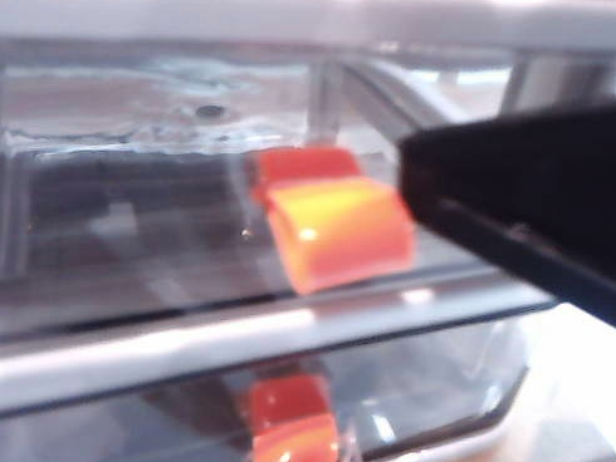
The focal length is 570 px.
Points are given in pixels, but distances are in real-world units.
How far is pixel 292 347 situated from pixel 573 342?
27.3 cm

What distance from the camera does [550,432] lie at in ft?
0.49

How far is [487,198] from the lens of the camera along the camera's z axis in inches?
3.13

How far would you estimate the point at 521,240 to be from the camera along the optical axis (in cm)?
7.5

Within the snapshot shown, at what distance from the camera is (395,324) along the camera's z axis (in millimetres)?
112

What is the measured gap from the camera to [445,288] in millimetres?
114

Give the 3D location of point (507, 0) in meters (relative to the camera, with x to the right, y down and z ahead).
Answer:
(0.030, -0.035, 0.087)

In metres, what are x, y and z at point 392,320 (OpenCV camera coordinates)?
(0.017, 0.018, 0.112)

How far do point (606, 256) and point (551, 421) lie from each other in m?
0.10

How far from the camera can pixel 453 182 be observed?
0.08m

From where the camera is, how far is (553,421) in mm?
154

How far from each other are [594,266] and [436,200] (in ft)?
0.08

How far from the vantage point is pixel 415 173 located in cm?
8.7

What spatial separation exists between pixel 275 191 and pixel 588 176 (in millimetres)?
50

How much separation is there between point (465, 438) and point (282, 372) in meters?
0.05

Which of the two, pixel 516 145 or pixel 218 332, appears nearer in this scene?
pixel 516 145

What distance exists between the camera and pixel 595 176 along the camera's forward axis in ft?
0.23

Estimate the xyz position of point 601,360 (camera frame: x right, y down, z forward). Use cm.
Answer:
(16.8, 7.4, 31.3)

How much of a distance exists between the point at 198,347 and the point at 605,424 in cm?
12.1
